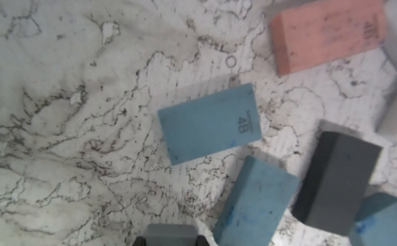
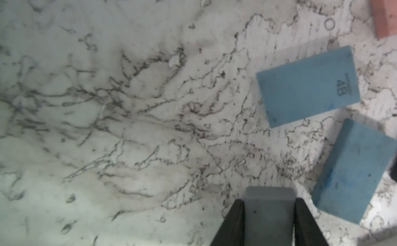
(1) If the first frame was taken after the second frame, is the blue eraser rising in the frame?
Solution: No
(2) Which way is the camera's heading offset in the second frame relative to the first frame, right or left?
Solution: Left
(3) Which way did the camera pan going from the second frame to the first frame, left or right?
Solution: Right
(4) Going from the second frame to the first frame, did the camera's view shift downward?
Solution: No
